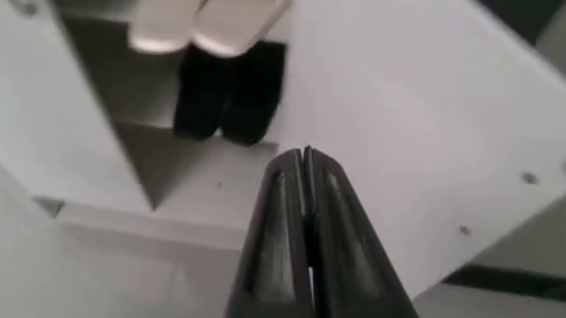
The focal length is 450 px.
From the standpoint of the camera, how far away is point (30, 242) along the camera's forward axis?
999 mm

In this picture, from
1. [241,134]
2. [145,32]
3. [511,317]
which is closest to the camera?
[145,32]

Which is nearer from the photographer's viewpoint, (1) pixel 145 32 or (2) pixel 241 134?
(1) pixel 145 32

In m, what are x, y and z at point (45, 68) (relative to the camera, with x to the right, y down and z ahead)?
(-0.251, -0.095, 0.467)

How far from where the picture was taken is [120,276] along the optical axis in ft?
3.19

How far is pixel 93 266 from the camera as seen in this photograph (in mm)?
977

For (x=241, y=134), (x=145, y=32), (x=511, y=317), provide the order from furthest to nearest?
1. (x=511, y=317)
2. (x=241, y=134)
3. (x=145, y=32)

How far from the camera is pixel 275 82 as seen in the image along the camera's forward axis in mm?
712

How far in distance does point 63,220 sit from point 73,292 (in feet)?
0.58

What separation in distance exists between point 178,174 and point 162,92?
0.807 ft

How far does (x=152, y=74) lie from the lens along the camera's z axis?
2.584 feet

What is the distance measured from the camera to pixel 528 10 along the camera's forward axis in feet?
1.22

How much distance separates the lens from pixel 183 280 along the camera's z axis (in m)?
0.97

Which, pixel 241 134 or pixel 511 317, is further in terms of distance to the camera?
pixel 511 317

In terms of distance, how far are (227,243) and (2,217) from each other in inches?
21.54

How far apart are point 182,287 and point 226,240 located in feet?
0.46

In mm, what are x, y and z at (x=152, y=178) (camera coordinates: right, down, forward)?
(-282, 41, 946)

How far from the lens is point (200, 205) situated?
923 mm

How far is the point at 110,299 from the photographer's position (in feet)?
3.10

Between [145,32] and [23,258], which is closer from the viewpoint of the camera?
[145,32]

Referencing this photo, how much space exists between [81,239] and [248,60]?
1.977 ft

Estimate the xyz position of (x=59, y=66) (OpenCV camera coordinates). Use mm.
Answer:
(-233, -97, 462)

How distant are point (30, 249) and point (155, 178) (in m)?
0.35
